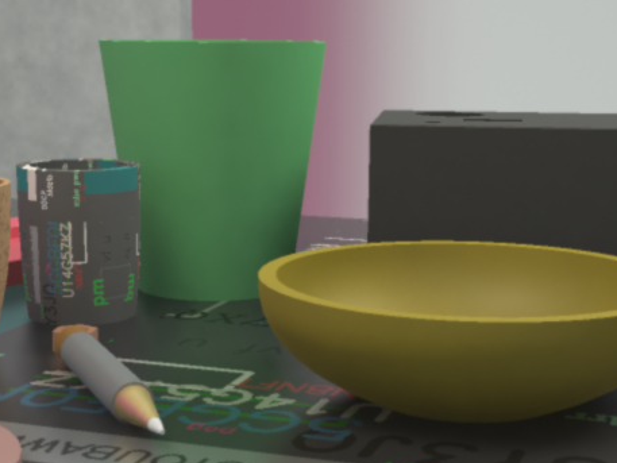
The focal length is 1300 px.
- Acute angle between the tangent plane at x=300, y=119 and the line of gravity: 8 degrees
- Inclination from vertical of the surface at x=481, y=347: 11 degrees
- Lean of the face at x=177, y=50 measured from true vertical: 8 degrees
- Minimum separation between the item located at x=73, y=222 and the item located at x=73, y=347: 4.8 centimetres
